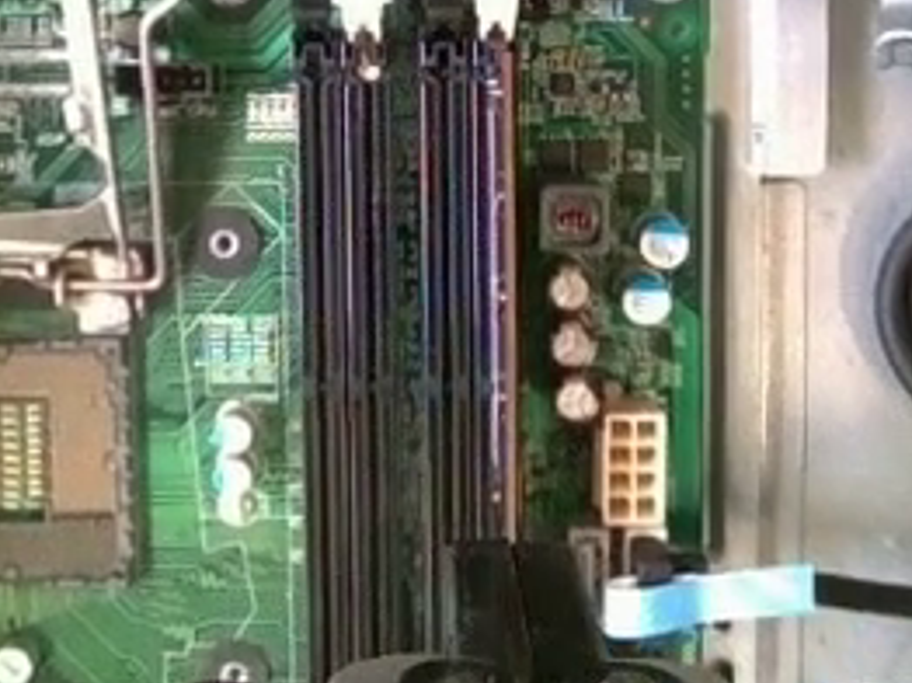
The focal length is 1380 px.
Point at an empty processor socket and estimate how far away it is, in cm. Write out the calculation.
Location: (12, 458)
Endpoints: (12, 346), (12, 576)
Size in pixels = 576 - 346 = 230 px
True size: about 4.0 cm
Distance = focal length * true size / size in pixels = 1380 * 4.0 / 230 = 24.0 cm
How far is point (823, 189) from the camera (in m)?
0.24
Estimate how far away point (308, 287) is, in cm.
22.5
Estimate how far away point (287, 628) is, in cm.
23.6
